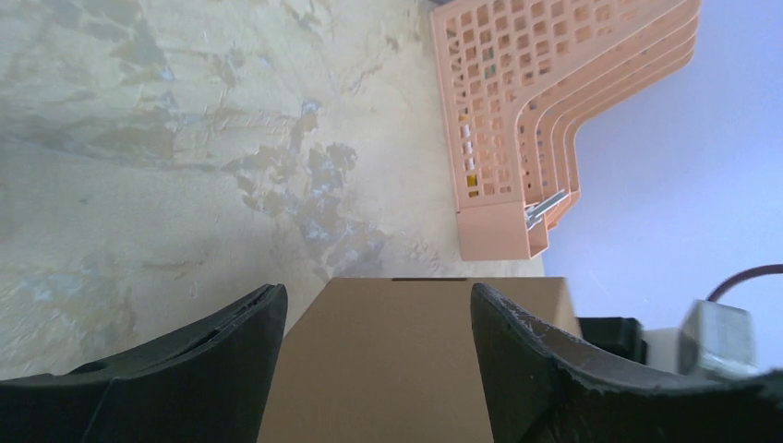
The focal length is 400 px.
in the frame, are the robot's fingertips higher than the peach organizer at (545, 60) no
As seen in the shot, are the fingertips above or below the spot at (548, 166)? below
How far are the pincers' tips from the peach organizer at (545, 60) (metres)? 0.386
